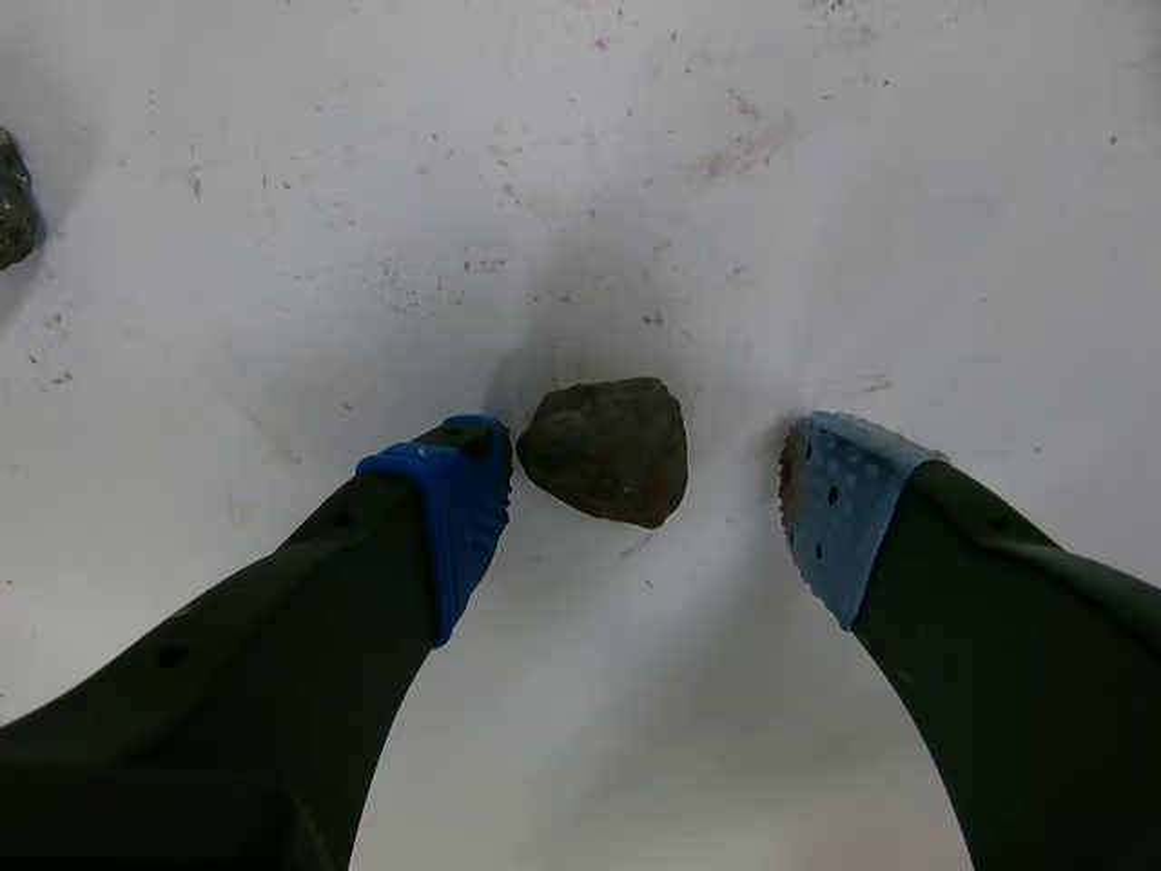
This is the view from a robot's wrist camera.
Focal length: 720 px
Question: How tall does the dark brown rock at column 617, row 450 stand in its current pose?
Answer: 0.019m

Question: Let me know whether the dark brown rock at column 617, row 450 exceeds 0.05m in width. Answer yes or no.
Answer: No

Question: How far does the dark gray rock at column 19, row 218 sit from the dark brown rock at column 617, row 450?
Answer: 0.088m

